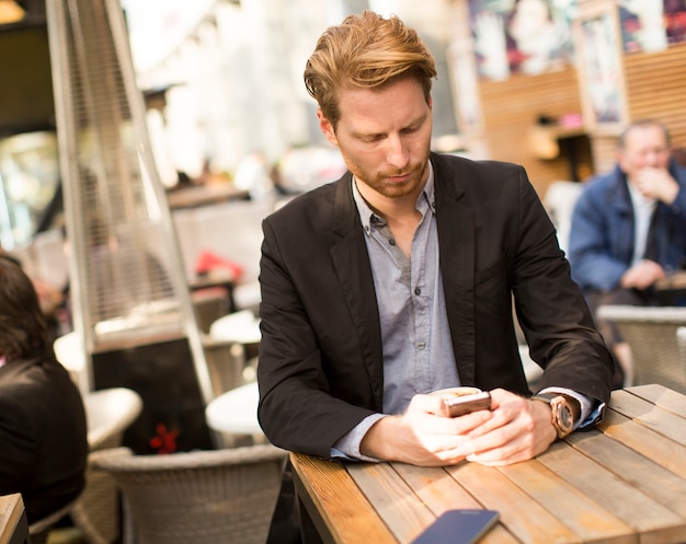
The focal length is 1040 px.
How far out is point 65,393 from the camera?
3.04 meters

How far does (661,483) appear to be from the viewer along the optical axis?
62.3 inches

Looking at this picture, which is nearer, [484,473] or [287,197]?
[484,473]

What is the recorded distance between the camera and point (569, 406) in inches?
72.5

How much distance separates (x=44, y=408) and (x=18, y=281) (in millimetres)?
368

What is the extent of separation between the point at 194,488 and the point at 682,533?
5.40ft

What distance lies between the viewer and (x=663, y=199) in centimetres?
449

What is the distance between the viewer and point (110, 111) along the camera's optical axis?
4.73 meters

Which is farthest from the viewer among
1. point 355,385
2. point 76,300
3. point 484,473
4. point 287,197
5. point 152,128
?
point 152,128

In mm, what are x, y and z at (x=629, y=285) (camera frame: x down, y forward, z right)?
(58, 4559, 1258)

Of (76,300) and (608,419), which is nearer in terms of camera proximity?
(608,419)

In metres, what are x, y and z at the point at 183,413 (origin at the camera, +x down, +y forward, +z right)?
(0.64, 4.73, -0.73)

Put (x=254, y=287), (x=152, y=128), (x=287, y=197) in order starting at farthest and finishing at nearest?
(x=152, y=128)
(x=287, y=197)
(x=254, y=287)

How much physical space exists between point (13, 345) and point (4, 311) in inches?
3.9

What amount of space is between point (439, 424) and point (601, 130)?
539 cm

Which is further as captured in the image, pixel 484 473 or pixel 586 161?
pixel 586 161

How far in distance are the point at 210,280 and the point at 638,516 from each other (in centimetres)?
677

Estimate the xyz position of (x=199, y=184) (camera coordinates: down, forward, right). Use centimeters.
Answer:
(-148, 1755, -242)

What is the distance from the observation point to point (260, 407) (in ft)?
6.84

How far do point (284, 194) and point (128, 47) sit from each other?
8838mm

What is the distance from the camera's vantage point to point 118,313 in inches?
186

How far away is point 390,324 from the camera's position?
216cm

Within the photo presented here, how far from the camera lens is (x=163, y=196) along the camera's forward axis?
15.1ft
